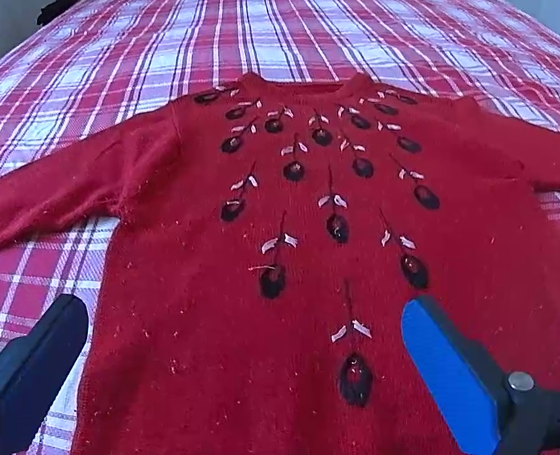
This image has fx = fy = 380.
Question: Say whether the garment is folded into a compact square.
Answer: No, it is spread out flat with its sleeves extended to the sides.

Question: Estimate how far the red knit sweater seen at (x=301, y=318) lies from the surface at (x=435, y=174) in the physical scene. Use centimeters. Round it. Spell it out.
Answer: nineteen centimetres

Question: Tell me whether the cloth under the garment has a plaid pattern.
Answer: Yes, it's plaid.

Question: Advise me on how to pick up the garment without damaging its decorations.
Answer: Grip it gently by the plain fabric at the shoulders or sides, and avoid pulling on the stitched decorations.

